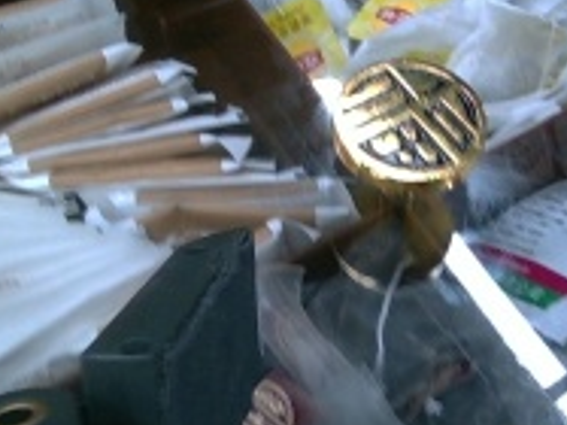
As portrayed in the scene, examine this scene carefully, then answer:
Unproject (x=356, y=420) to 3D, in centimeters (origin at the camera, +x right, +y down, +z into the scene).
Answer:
(1.5, 4.2, 13.1)

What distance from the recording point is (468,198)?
0.581 ft

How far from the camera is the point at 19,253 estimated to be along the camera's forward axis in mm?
160

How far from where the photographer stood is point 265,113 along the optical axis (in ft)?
0.706

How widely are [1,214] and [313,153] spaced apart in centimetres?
7.5

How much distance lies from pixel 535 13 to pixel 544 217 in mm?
62

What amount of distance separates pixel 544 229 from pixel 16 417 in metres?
0.148

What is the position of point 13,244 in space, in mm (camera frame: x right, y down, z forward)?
(-59, 7, 161)

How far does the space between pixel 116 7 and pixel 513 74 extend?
0.433 feet

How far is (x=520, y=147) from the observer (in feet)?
0.583

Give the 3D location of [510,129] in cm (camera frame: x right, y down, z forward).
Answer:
(6.3, -2.3, 17.4)

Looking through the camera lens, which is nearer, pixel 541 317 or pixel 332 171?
pixel 541 317

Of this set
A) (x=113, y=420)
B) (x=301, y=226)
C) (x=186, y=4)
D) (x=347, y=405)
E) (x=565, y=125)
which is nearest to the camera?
(x=113, y=420)

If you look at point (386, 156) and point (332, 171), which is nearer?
point (386, 156)

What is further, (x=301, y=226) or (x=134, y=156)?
(x=134, y=156)

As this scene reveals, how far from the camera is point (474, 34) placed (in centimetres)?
19.2

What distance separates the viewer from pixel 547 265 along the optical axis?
16.2 centimetres

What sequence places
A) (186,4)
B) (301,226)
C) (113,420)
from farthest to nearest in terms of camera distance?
1. (186,4)
2. (301,226)
3. (113,420)

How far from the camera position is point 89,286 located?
15.4cm

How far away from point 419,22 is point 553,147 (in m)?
0.055

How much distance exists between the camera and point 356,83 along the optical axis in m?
0.144

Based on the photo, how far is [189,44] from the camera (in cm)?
24.7

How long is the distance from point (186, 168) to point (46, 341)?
54 millimetres
